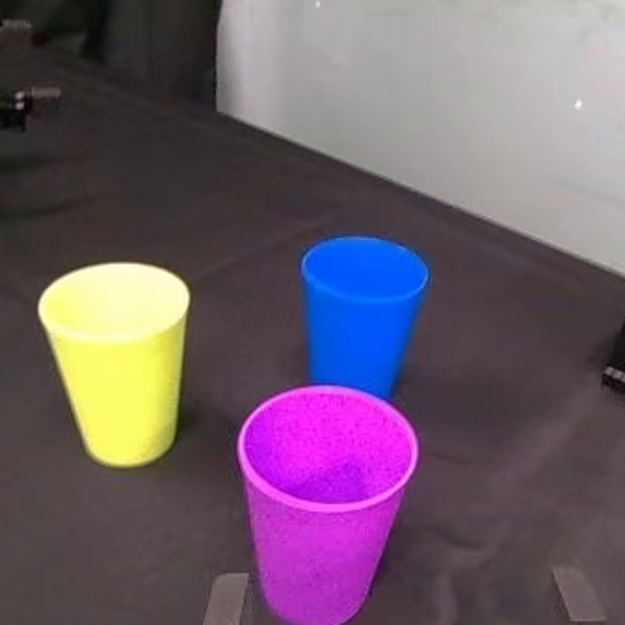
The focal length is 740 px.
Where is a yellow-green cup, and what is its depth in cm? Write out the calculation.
Location: (112, 319)
Opposite edges: (100, 265), (164, 450)
Size in the image = sqrt((164 - 100)^2 + (450 - 265)^2) = 196 px
Real size: about 9.3 cm
Distance from the camera = focal length * real size / size in the image = 740 * 9.3 / 196 = 35.1 cm
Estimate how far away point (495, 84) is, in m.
0.85
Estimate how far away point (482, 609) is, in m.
0.31
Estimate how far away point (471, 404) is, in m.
0.42
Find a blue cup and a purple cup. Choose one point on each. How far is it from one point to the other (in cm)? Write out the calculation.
Blue cup: at (365, 281), depth: about 40.6 cm
Purple cup: at (328, 451), depth: about 30.0 cm
Difference in the image plane: about 8.2 cm
Depth difference = 40.6 - 30.0 = 10.6 cm
Distance = sqrt(difference in the image plane^2 + depth difference^2) = sqrt(8.2^2 + 10.6^2) = 13.4 cm
